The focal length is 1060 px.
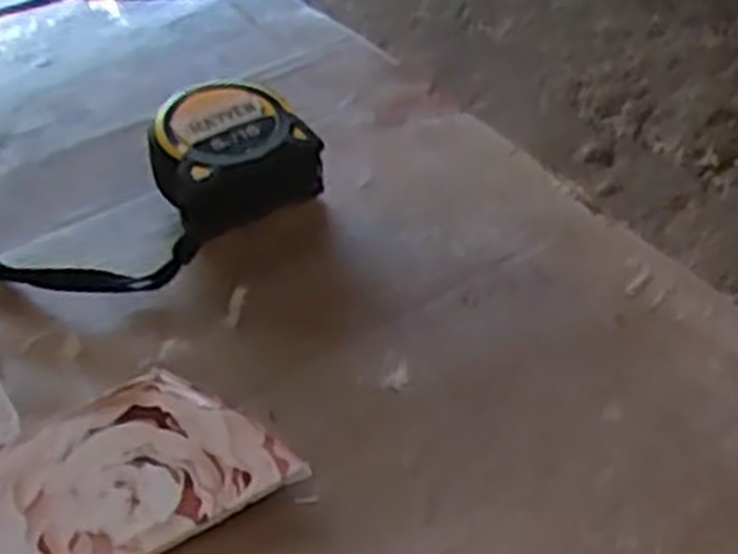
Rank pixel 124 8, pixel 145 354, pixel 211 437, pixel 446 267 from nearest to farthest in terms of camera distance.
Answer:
pixel 211 437 < pixel 145 354 < pixel 446 267 < pixel 124 8

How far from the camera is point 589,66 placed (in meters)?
1.989

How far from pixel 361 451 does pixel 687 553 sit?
0.116 m

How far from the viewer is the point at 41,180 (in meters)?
0.503

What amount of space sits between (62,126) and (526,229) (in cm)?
24.0

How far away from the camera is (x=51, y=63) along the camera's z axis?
57.1 cm

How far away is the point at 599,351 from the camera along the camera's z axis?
0.416 m

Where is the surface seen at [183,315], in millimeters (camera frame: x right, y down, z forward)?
(-76, 16, 431)

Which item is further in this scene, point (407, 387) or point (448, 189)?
point (448, 189)

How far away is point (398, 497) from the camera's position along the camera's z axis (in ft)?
1.200

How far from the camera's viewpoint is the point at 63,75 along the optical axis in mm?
560

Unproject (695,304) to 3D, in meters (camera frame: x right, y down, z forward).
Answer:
(0.134, 0.011, 0.434)

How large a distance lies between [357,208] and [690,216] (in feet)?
4.326

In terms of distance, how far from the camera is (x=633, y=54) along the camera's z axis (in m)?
2.022

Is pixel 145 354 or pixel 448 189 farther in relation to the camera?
pixel 448 189

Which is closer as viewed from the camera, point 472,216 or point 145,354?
point 145,354

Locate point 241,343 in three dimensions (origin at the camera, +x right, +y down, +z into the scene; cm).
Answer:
(-5.1, 2.7, 42.4)

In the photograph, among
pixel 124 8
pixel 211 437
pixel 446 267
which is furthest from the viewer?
pixel 124 8

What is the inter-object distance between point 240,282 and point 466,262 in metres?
0.098

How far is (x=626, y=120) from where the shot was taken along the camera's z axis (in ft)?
6.211

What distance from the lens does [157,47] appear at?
1.924ft

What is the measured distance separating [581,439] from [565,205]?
0.450 feet

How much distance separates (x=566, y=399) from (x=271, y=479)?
0.378 ft
